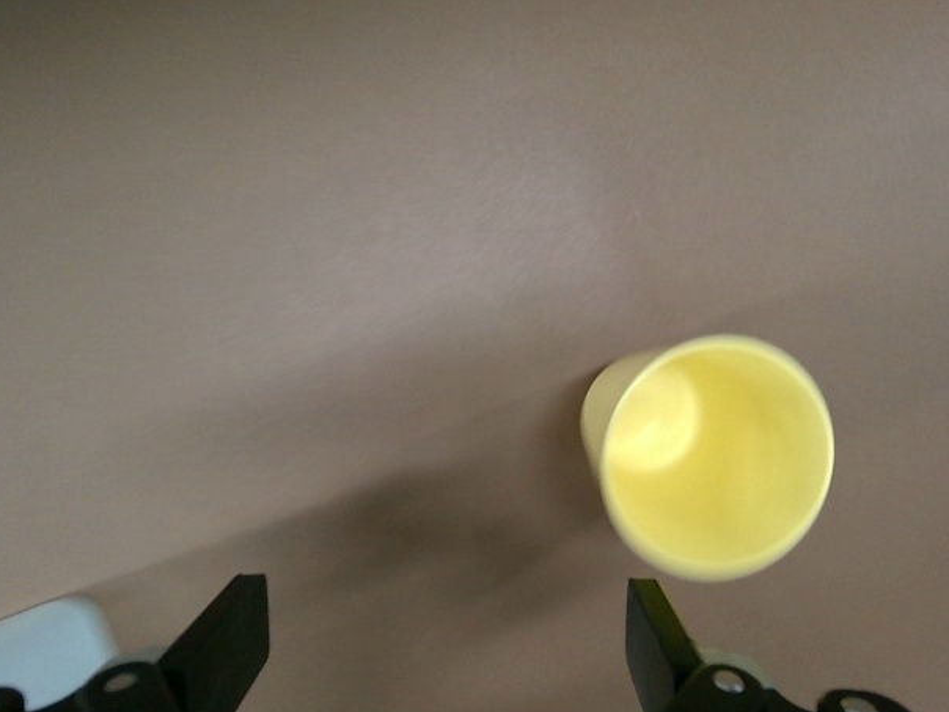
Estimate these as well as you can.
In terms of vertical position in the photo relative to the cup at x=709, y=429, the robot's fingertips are further down.
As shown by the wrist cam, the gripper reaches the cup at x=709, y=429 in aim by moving up.
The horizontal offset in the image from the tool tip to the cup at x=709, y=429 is 106 millimeters to the right.
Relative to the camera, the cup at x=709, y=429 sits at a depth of 265 millimeters.
